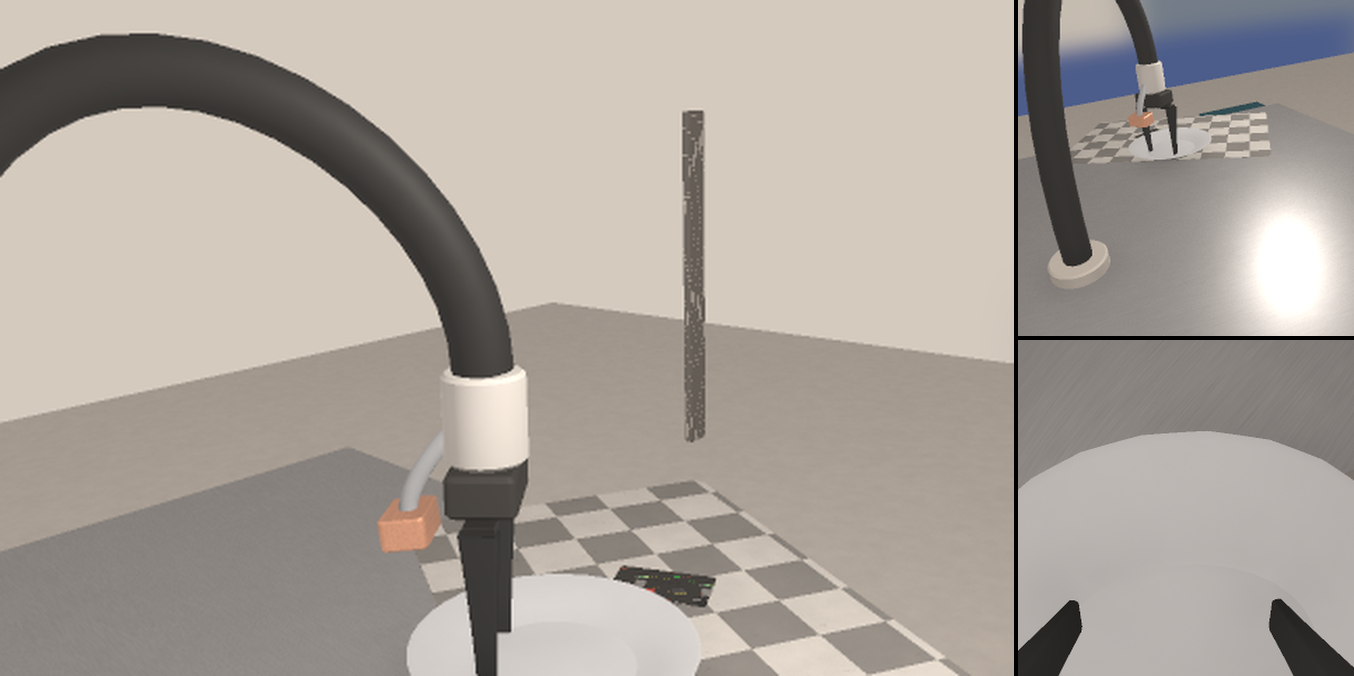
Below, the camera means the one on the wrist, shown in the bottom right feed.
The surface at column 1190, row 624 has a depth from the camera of 0.11 m.
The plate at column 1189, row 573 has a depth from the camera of 0.10 m.
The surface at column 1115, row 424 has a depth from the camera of 0.10 m.
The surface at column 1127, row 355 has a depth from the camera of 0.10 m.
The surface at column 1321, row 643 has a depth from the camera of 0.07 m.
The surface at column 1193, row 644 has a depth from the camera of 0.11 m.
